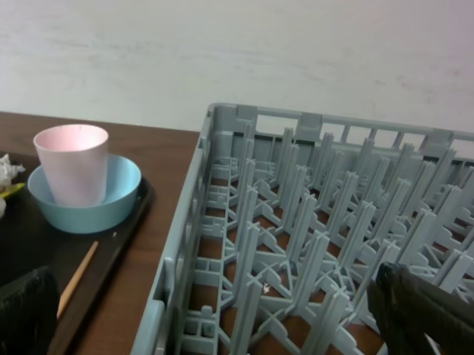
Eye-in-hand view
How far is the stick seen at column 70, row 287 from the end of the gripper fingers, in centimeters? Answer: ~22.8cm
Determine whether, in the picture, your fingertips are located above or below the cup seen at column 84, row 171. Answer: below
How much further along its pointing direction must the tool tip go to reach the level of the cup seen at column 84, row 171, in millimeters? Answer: ~228mm
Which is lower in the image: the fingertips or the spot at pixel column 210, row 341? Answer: the spot at pixel column 210, row 341
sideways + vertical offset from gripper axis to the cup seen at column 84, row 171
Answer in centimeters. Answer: 13.0cm to the left, then 6.1cm down
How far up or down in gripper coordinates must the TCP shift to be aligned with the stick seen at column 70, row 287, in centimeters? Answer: 13.3cm down
